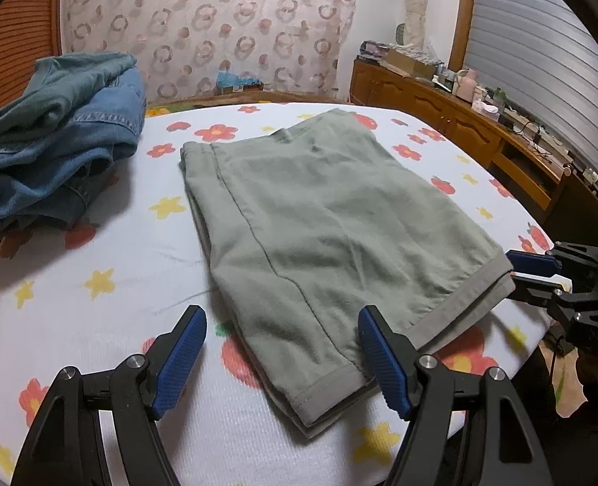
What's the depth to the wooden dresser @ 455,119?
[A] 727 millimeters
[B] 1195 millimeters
B
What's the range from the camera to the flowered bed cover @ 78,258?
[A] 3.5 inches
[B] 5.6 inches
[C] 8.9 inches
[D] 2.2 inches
B
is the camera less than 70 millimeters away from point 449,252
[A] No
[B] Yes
A
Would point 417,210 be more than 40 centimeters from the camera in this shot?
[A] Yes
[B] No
B
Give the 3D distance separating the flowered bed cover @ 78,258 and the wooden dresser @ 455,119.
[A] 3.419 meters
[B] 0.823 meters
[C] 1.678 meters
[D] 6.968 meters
C
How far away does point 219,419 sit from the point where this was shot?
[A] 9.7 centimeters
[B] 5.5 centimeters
A
